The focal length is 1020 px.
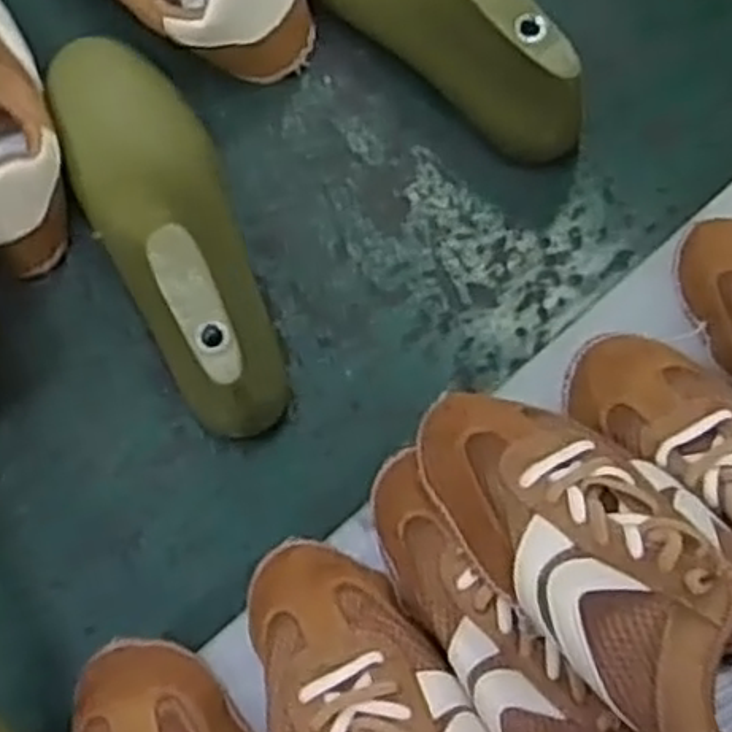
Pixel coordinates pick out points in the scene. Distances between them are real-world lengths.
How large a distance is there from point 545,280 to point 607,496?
0.641 feet

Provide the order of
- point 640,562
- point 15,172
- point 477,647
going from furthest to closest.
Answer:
point 15,172 → point 477,647 → point 640,562

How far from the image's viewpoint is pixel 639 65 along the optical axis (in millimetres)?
676

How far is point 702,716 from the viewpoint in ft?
1.167

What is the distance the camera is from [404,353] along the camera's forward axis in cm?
58.6

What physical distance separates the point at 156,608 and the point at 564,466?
0.782 feet

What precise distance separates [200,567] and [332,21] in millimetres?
341

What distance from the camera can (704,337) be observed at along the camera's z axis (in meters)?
0.525

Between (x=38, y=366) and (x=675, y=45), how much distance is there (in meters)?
0.450

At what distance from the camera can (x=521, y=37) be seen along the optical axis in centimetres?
55.0

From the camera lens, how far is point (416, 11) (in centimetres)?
58.4

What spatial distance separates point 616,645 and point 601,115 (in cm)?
39.8

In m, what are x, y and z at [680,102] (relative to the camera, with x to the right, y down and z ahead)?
(0.198, -0.165, 0.661)

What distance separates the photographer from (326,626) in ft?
1.486

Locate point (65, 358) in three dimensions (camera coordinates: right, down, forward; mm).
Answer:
(-175, -4, 589)

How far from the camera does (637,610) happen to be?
378 millimetres

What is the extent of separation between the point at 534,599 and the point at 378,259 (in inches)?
10.42

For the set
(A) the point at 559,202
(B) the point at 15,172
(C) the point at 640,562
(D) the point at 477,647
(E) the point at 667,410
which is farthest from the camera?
(A) the point at 559,202

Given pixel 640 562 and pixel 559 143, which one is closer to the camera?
pixel 640 562

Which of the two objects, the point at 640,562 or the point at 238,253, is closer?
the point at 640,562

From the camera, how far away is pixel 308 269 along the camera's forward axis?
0.605 meters

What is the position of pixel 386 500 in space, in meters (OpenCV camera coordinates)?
(0.010, 0.066, 0.492)

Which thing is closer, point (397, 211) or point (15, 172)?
point (15, 172)
